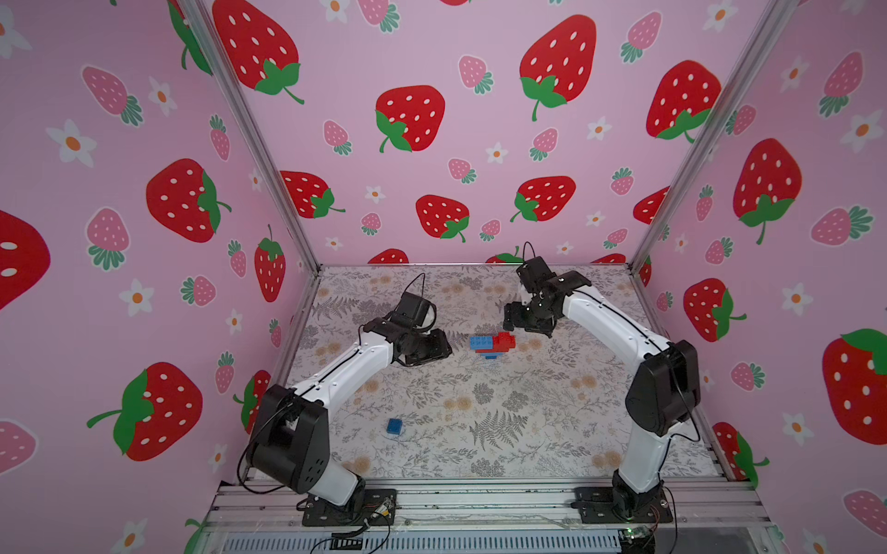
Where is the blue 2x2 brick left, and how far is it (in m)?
(394, 425), 0.858 m
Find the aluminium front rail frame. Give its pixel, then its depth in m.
(586, 515), 0.739 m
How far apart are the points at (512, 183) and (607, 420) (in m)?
0.721
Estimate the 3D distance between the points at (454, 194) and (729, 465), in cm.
103.9
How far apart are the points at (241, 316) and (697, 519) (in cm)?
117.1
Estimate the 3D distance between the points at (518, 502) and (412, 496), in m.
0.242
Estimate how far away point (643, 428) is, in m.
0.529
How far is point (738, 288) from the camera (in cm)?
84.5
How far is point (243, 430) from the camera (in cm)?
86.8
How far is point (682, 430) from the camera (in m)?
0.862
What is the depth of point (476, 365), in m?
0.982
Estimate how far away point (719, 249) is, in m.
0.870
